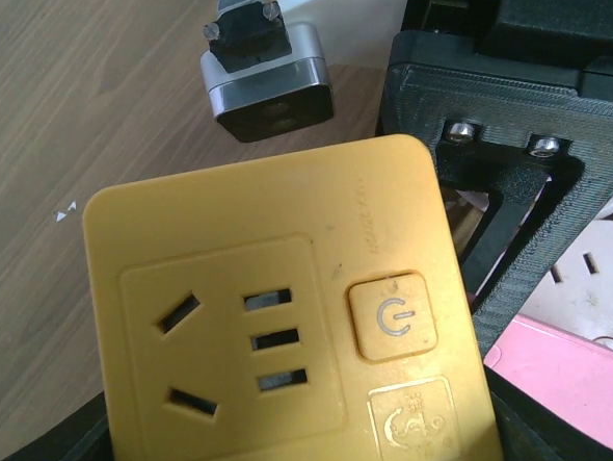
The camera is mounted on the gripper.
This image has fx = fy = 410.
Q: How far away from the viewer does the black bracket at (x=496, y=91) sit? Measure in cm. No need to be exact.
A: roughly 10 cm
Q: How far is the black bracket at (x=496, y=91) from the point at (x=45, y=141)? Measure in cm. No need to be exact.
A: roughly 27 cm
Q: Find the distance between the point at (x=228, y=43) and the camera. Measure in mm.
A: roughly 122 mm
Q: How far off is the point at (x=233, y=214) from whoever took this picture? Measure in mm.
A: roughly 67 mm
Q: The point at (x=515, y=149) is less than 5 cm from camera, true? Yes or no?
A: no
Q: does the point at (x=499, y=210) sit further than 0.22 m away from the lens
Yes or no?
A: no
